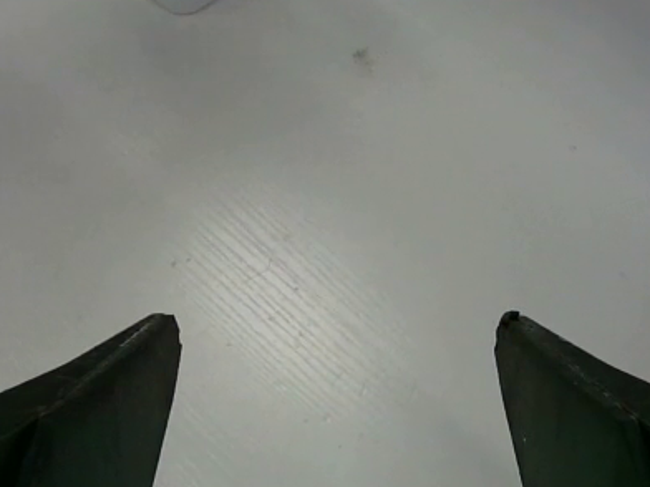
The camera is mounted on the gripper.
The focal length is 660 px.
The distance from the camera to the spot at pixel (x=317, y=409) is 311 millimetres.
The distance between the lens and the spot at pixel (x=622, y=242) is 363 millimetres.
The range offset of the spot at pixel (x=380, y=45) beyond the spot at pixel (x=360, y=391) is 98 millimetres.
The camera sees the spot at pixel (x=566, y=408) at a depth of 102 millimetres.
Relative to the camera, the spot at pixel (x=60, y=217) sits at a depth of 345 millimetres.
